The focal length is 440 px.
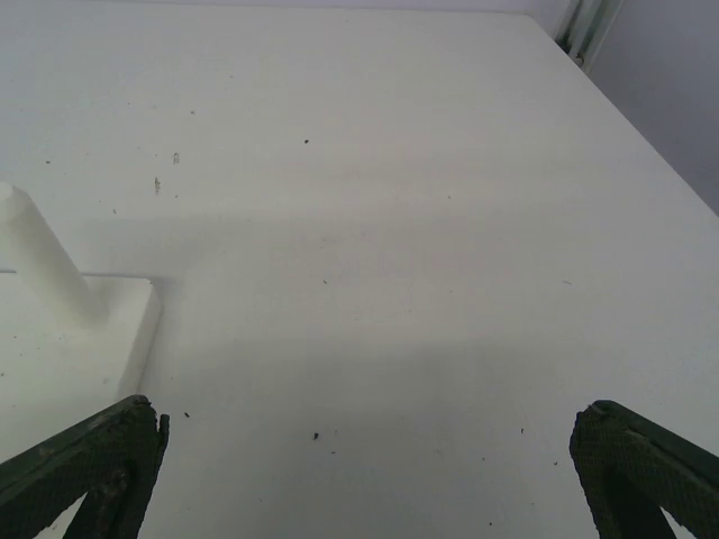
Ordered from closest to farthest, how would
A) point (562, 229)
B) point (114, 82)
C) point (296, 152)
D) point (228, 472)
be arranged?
point (228, 472), point (562, 229), point (296, 152), point (114, 82)

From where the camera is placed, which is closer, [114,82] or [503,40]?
[114,82]

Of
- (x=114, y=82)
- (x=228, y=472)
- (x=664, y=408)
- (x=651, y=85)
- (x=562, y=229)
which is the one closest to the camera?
(x=228, y=472)

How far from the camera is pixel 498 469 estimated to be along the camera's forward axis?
0.15 meters

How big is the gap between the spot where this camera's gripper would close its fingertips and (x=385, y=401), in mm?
75

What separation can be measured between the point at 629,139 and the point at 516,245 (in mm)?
157

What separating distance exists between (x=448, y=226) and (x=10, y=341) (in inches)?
7.73

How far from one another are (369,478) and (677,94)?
0.38 metres

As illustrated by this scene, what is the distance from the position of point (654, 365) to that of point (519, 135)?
0.17 metres

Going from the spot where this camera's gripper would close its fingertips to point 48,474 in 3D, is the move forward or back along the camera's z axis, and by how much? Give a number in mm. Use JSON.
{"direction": "back", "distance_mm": 33}

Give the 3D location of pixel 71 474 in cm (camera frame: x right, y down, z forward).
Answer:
(-4.5, 3.1, 6.7)

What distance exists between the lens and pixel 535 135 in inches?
11.73

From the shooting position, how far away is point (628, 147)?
300 millimetres

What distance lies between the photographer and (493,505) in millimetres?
147

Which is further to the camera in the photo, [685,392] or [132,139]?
[132,139]

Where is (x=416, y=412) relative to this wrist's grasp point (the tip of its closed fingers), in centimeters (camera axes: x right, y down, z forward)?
(2.0, 2.1, 7.0)

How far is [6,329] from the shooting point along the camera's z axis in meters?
0.16

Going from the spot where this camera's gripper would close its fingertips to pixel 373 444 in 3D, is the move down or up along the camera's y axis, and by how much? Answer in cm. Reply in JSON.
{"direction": "down", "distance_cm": 2.9}

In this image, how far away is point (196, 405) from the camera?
0.16 metres

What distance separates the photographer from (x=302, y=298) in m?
0.20

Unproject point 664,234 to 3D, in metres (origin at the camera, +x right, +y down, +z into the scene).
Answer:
(0.171, -0.021, 0.245)

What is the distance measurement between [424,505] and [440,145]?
0.688 ft

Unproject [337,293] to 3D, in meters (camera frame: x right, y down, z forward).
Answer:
(-0.011, 0.010, 0.198)

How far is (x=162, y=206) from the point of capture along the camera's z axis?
0.22m

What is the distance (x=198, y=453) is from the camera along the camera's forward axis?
0.490ft

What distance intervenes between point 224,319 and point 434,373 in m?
0.09

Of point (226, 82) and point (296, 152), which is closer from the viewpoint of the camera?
point (296, 152)
